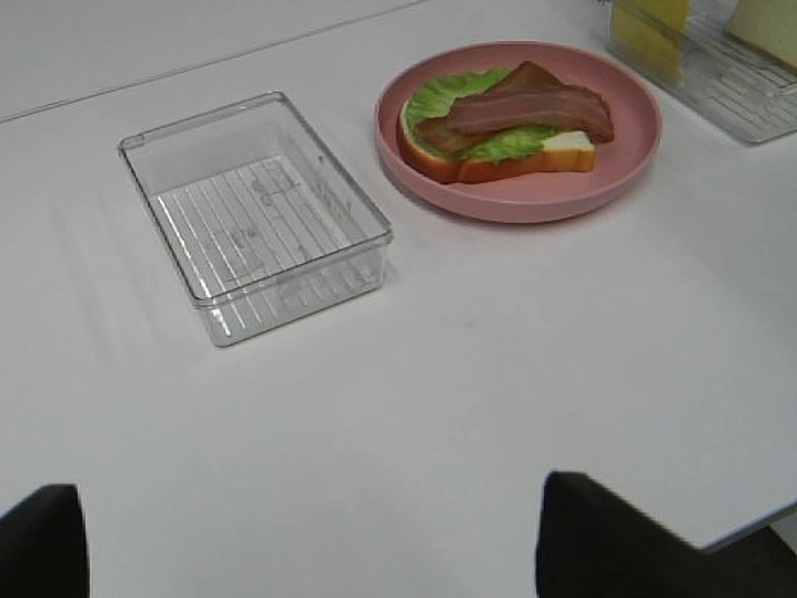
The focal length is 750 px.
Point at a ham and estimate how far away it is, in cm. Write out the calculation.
Pixel: (531, 95)
Edges: (465, 96), (605, 103)
Size in pixels = √((605 - 465)² + (103 - 96)²) = 140 px
Physical size ≈ 10.4 cm
Depth = focal length × physical size / size in pixels = 750 × 10.4 / 140 = 55.7 cm
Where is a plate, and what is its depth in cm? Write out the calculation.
Pixel: (541, 197)
Edges: (375, 131), (660, 131)
Size in pixels = 660 - 375 = 285 px
Physical size ≈ 20.5 cm
Depth = focal length × physical size / size in pixels = 750 × 20.5 / 285 = 53.9 cm
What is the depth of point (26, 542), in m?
0.097
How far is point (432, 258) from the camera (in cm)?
51.7
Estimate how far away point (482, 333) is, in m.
0.470
